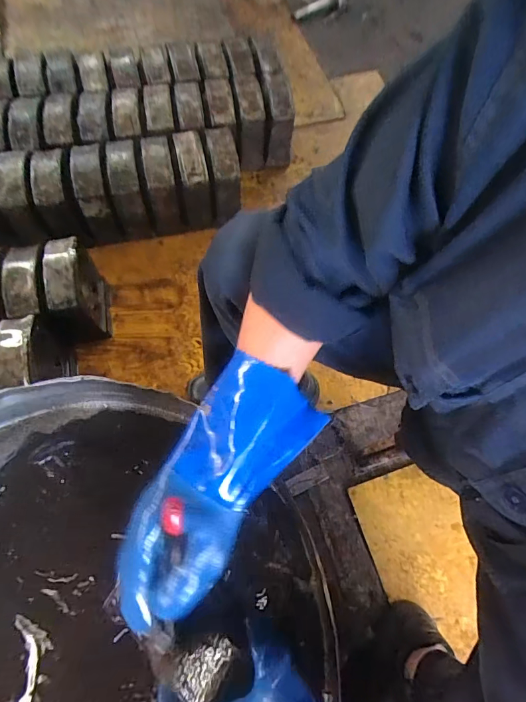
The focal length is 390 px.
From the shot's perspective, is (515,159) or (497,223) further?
(497,223)

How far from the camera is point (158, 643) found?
33.2 cm

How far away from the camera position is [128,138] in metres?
0.913

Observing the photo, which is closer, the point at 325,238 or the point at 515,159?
the point at 515,159

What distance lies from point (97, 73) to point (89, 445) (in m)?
0.995

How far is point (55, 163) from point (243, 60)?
1.722 feet

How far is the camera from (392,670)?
61.1 centimetres

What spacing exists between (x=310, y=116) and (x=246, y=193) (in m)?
0.311

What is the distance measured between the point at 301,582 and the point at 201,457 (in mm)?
236

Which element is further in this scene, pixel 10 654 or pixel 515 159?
pixel 10 654

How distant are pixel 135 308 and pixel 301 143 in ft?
2.056

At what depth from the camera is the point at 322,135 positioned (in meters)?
1.075

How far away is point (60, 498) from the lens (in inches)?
18.60

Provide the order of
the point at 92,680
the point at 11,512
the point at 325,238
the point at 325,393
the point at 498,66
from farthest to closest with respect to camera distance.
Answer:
1. the point at 325,393
2. the point at 11,512
3. the point at 92,680
4. the point at 325,238
5. the point at 498,66

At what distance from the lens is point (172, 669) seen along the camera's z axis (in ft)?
1.134

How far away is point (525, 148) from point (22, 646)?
61.0cm

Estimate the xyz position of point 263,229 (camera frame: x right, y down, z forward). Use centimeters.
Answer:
(0.0, -10.1, 32.1)

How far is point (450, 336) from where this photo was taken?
234mm

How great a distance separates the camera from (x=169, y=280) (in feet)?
3.083

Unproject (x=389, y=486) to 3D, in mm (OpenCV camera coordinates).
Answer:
(248, 267, 758)

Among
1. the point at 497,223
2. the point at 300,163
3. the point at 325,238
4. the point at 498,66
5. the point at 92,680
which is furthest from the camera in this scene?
the point at 300,163

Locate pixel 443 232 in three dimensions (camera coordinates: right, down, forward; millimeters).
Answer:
(105, -69, 225)

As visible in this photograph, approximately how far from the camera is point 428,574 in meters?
0.714
